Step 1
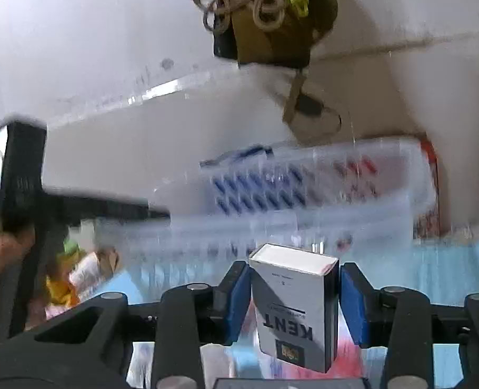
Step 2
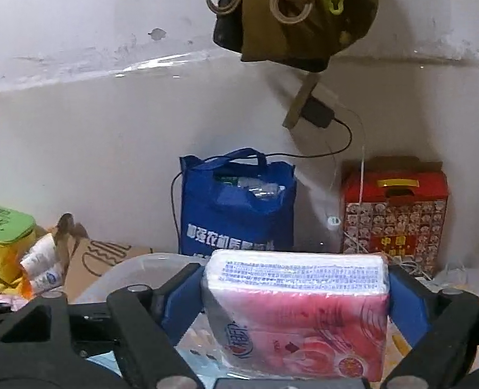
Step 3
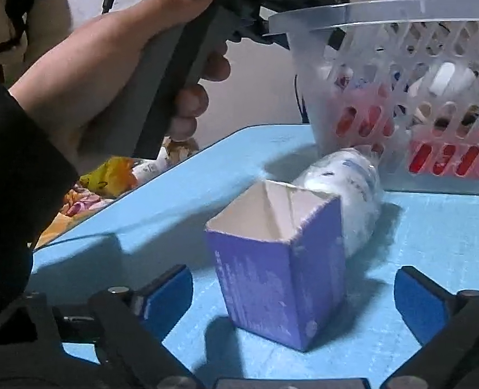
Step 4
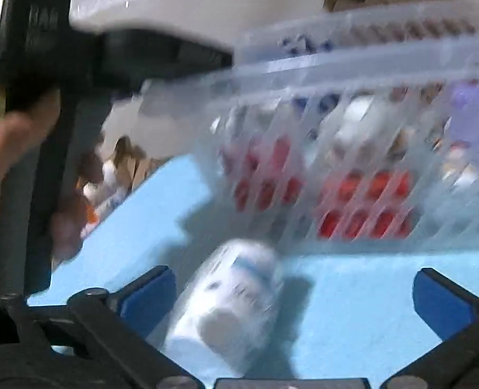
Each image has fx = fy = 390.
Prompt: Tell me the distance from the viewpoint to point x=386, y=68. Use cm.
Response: I'd estimate 15.1 cm.

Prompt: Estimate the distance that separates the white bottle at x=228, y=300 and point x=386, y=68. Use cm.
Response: Roughly 12.7 cm in a straight line.

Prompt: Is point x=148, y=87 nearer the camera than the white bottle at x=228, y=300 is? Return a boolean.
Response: false

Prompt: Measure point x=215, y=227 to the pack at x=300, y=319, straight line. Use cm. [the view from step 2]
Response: I'd say 71.6 cm.

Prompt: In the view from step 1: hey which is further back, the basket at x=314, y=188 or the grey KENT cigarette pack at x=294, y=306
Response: I'd go with the basket.

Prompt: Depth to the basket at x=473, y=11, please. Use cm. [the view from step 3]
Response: Estimated at 16.7 cm.

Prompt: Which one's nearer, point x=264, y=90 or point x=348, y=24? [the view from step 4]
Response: Point x=264, y=90.

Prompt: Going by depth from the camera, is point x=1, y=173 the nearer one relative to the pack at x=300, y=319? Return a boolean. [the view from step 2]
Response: false

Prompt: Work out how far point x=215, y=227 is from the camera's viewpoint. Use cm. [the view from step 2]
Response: Roughly 82.9 cm.

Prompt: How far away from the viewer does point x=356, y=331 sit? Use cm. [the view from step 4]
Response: Its depth is about 18.9 cm.

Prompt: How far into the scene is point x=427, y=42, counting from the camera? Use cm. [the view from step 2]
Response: Maybe 77.5 cm.

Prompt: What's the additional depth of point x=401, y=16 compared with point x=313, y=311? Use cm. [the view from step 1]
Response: It's 81.2 cm farther away.

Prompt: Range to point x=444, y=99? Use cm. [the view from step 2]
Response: Estimated at 82.1 cm.

